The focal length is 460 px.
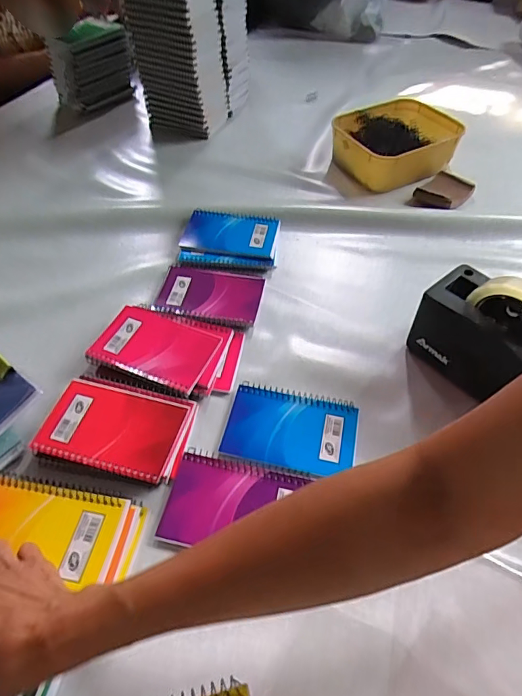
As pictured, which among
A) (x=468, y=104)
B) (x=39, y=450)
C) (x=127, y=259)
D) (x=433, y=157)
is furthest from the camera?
(x=468, y=104)

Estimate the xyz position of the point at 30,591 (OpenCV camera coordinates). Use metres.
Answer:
(-0.145, 0.152, 0.301)

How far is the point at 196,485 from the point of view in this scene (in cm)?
44.2

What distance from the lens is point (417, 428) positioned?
0.467m

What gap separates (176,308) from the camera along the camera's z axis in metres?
0.568

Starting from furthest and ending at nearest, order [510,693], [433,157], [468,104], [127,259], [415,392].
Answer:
[468,104], [433,157], [127,259], [415,392], [510,693]

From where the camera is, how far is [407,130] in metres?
0.842

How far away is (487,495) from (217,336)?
349mm

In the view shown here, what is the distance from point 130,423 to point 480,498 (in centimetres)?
32.7

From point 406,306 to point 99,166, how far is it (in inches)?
22.80

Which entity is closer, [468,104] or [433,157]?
[433,157]

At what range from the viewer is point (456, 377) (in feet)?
1.640

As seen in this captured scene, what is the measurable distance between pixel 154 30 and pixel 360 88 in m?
0.556

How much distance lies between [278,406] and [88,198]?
0.501m

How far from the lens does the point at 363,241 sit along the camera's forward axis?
2.227ft

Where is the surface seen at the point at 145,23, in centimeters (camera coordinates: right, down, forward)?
(-19.6, -54.8, 74.3)

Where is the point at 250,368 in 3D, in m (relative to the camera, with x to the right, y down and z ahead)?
(-0.012, 0.022, 0.523)

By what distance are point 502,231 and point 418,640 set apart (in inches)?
22.16

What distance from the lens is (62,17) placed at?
1205 millimetres

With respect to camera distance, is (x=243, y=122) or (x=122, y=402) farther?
(x=243, y=122)

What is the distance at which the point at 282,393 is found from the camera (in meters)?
0.502

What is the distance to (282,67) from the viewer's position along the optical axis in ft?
3.293

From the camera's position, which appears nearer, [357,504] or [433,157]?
[357,504]
